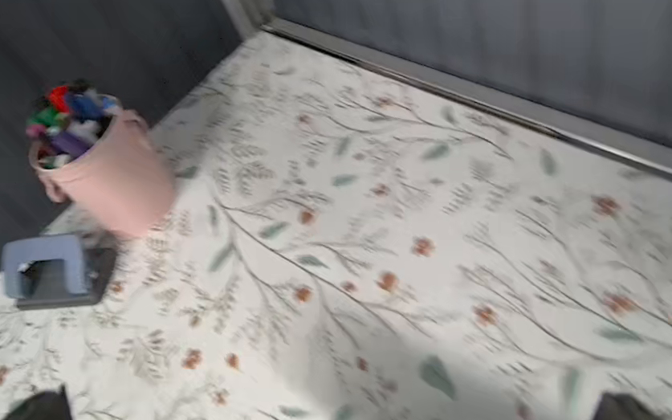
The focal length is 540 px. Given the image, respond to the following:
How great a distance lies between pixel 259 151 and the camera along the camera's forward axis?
23.31 inches

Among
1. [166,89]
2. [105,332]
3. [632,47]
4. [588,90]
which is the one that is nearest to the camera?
[632,47]

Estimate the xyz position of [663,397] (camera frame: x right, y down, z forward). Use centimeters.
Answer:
(20.2, 10.5, 35.6)

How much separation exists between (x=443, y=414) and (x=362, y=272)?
12.3cm

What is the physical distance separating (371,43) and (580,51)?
0.276 m

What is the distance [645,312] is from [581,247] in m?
0.059

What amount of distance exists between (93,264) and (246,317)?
18.2 cm

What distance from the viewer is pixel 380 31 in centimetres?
62.3

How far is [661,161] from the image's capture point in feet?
1.439

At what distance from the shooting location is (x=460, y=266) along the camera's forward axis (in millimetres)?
446

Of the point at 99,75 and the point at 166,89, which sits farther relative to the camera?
the point at 166,89

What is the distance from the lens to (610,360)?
376 millimetres

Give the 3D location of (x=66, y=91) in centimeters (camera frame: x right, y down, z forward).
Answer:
(-26.1, -10.8, 50.9)

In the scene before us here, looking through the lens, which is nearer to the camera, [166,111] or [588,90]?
[588,90]

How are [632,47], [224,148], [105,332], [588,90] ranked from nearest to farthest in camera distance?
1. [632,47]
2. [588,90]
3. [105,332]
4. [224,148]

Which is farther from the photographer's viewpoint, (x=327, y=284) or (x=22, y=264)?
(x=22, y=264)

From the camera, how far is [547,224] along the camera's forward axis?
1.444ft

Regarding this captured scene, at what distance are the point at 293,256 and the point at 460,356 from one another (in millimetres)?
170

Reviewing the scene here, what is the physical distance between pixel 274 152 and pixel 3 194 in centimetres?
34.4

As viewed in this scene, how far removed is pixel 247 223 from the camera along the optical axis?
1.778ft

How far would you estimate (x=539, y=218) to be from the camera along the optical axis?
44.5 cm

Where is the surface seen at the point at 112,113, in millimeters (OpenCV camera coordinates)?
(-220, -90, 521)

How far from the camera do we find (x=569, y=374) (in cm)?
38.0
